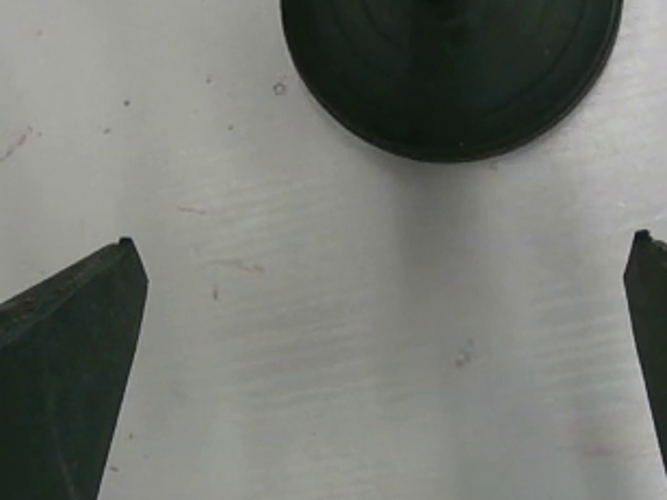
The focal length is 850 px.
Q: In this image, which is closer: the spot at x=596, y=81 or the spot at x=31, y=323?
A. the spot at x=596, y=81
B. the spot at x=31, y=323
A: B
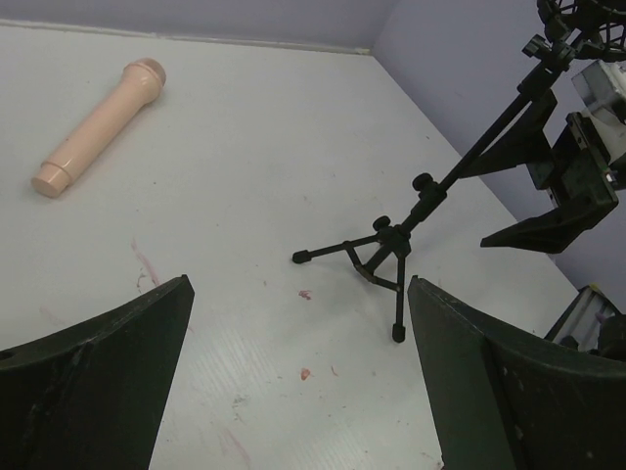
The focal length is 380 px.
Q: In this image, which is closer: the spot at x=73, y=390 or the spot at x=127, y=215?
A. the spot at x=127, y=215
B. the spot at x=73, y=390
A: B
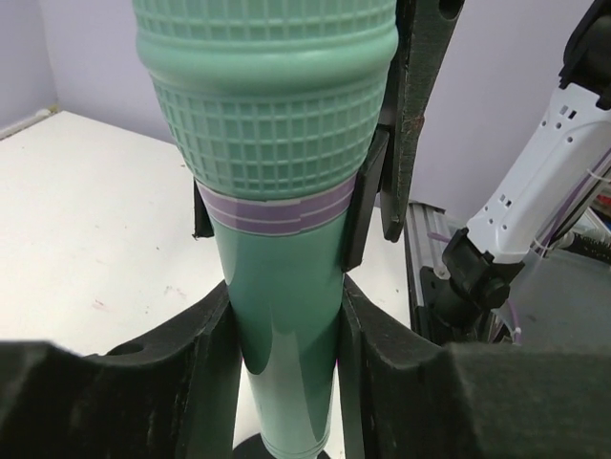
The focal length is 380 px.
Q: In this image, which is closer: the spot at x=209, y=387 or the spot at x=456, y=61?
A. the spot at x=209, y=387
B. the spot at x=456, y=61
A: A
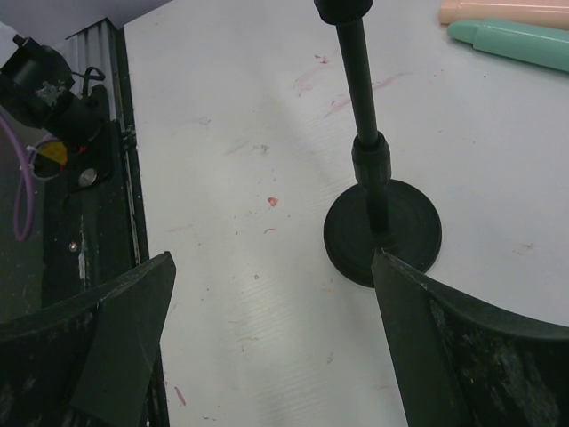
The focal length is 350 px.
Q: In this image, which is closer: the spot at x=410, y=268 or the spot at x=357, y=187?
A. the spot at x=410, y=268
B. the spot at x=357, y=187
A: A
